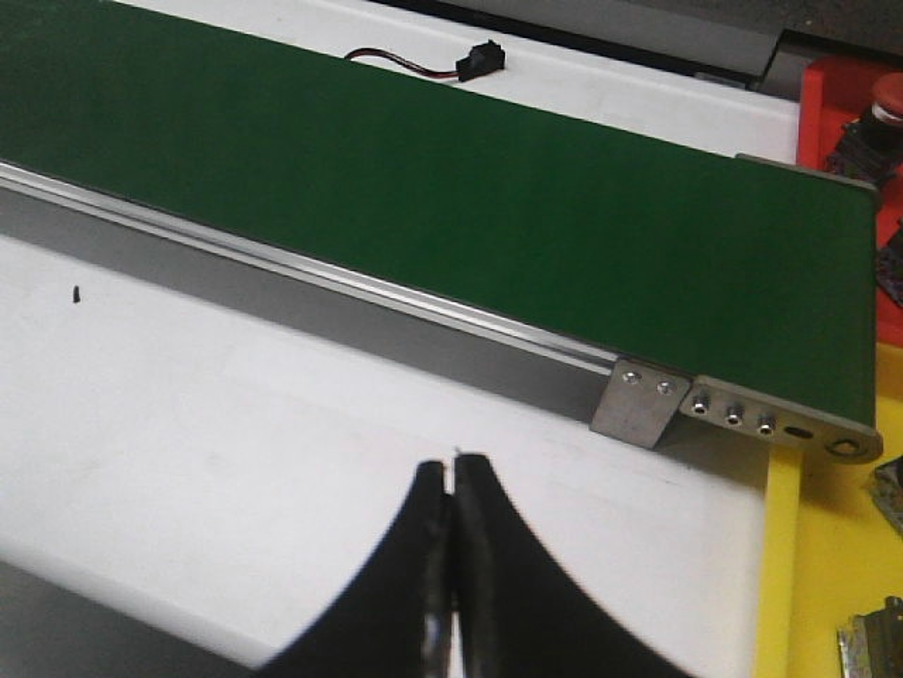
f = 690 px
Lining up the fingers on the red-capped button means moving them 10 inches right and 2 inches up.
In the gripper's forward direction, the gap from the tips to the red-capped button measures 14 inches.
